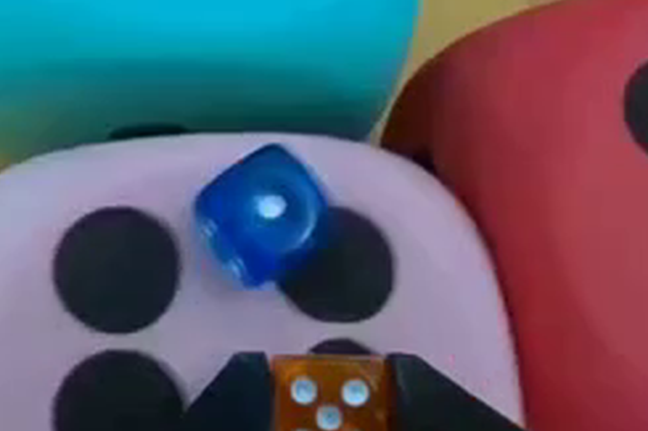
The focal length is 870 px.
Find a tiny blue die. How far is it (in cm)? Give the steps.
Location: (263, 199)
Edges: (212, 250), (316, 181)
Size in pixels = sqrt((316 - 212)**2 + (250 - 181)**2) = 125 px
True size ~ 1.6 cm
Distance = focal length * true size / size in pixels = 870 * 1.6 / 125 = 11.1 cm
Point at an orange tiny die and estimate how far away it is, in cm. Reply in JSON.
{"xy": [334, 395], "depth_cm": 10.2}
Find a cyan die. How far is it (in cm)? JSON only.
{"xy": [117, 17], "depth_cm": 12.2}
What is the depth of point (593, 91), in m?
0.131
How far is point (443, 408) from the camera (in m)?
0.088
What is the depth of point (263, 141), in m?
0.125
